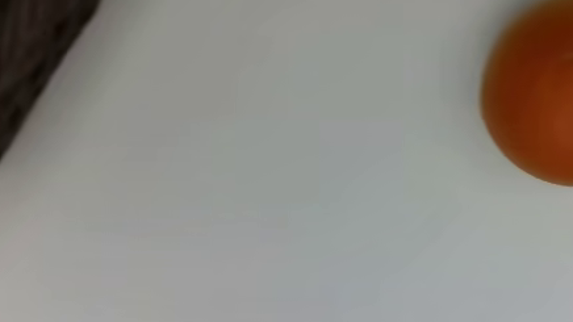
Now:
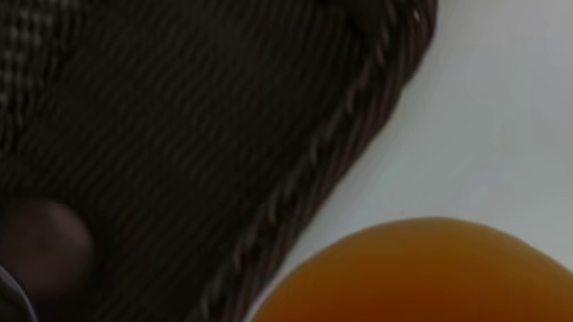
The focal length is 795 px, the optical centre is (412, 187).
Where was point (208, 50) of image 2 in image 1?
out of view
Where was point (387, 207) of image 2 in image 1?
out of view
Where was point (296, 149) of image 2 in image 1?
out of view
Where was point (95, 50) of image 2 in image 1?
out of view
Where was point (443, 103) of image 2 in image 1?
out of view
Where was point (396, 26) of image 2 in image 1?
out of view
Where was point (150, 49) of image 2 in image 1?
out of view
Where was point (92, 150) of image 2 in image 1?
out of view
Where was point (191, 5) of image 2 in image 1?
out of view
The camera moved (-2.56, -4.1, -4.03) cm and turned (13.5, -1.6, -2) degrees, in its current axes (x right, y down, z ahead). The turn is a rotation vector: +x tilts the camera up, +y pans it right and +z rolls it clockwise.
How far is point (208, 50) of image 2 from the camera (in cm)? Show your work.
In image 1: out of view, so can't triangulate
Depth ≈ 35.3 cm
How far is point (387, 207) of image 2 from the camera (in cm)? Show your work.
In image 1: out of view, so can't triangulate
Depth ≈ 34.5 cm
